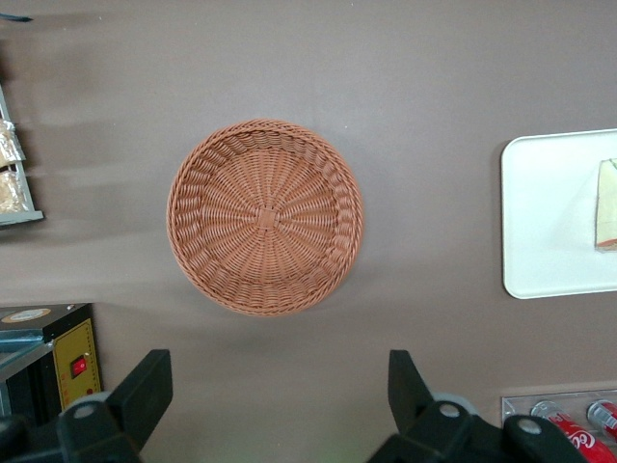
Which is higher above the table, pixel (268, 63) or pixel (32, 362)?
Pixel (32, 362)
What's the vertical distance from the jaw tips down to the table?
454 mm
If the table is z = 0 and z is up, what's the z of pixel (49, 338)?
111 mm
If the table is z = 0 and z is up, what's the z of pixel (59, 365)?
103 mm
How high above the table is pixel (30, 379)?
136 mm
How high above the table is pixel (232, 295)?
36 mm
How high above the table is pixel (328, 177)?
20 mm
